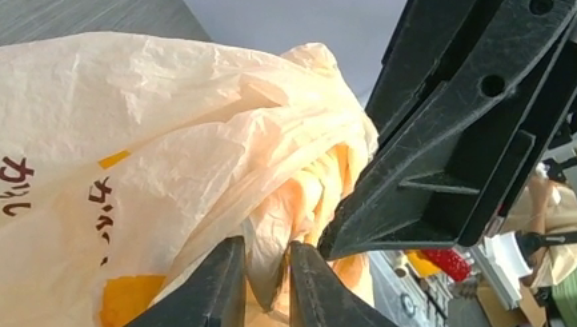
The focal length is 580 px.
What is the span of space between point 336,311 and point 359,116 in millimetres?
93

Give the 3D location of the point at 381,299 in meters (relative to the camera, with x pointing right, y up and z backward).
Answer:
(0.135, -0.197, -0.834)

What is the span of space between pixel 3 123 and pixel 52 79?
0.060 ft

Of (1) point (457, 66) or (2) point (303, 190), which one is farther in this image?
(1) point (457, 66)

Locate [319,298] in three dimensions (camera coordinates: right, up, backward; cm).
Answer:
(0.5, -2.3, -9.9)

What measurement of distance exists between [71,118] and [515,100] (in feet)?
0.492

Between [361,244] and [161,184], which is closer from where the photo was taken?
[161,184]

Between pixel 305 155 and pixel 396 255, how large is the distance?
82.3cm

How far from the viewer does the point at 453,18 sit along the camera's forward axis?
20.6 centimetres

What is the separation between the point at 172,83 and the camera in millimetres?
165

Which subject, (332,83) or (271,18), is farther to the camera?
(271,18)

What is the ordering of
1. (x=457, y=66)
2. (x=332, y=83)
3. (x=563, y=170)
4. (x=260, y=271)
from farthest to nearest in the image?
1. (x=563, y=170)
2. (x=457, y=66)
3. (x=332, y=83)
4. (x=260, y=271)

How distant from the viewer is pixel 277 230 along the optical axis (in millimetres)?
149

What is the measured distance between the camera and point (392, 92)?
0.199 metres

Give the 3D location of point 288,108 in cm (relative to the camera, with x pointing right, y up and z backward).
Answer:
(0.0, 1.5, -16.3)

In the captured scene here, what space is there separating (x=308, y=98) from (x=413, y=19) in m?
0.067

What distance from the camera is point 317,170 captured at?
162 mm

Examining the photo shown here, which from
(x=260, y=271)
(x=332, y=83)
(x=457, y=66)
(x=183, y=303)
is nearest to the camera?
(x=183, y=303)

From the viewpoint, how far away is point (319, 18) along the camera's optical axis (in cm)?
74.2

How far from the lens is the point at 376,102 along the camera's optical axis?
197 millimetres

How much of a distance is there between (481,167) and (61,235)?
14.7 centimetres

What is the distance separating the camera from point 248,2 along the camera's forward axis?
748 millimetres

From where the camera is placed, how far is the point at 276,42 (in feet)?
2.519
